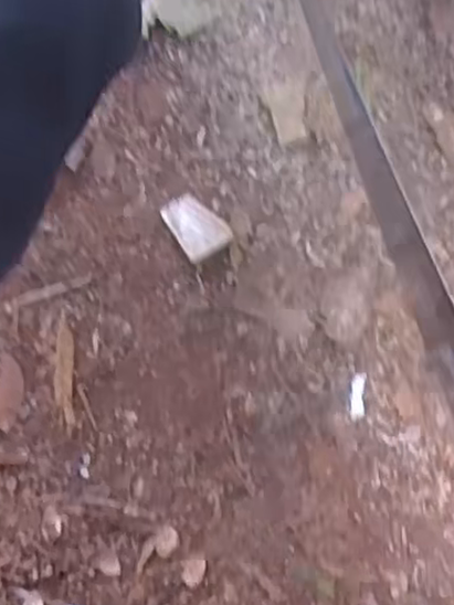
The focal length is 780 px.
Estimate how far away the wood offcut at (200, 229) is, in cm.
42.7
